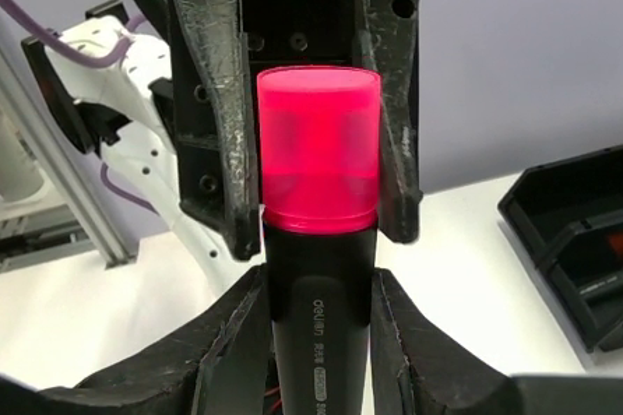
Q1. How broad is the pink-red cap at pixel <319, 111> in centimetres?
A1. 2.6 centimetres

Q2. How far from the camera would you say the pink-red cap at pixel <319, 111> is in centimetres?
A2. 11.2 centimetres

